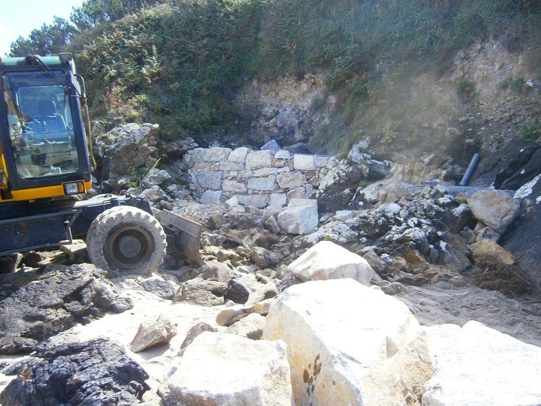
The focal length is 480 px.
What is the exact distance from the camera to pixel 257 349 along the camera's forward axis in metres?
2.82

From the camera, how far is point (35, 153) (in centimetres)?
593

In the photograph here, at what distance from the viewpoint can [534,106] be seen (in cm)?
913

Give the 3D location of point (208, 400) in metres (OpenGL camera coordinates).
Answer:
(-0.32, -1.02, -2.46)

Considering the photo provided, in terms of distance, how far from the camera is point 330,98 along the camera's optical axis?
43.6 ft

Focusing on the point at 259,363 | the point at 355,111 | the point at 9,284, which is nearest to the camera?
the point at 259,363

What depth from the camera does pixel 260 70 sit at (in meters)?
15.1

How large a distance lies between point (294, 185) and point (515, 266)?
581 centimetres

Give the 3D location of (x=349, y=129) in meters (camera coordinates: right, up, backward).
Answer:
(1.98, 1.83, -11.95)

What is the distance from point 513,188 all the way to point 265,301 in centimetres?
551

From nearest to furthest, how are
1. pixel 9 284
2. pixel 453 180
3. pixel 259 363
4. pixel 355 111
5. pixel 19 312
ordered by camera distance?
1. pixel 259 363
2. pixel 19 312
3. pixel 9 284
4. pixel 453 180
5. pixel 355 111

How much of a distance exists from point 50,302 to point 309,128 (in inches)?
393

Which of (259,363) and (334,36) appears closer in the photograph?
(259,363)

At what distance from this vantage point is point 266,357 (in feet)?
8.89

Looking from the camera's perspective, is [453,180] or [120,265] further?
[453,180]

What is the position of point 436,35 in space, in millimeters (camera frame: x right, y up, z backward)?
(3901, 3920, -11265)

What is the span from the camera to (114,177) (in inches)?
478

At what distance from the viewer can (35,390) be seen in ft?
9.49

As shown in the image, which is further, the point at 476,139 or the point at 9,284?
the point at 476,139

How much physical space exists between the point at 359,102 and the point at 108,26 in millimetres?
10559

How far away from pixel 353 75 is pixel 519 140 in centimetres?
492

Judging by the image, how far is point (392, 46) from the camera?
12.0m

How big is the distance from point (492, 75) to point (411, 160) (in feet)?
8.23
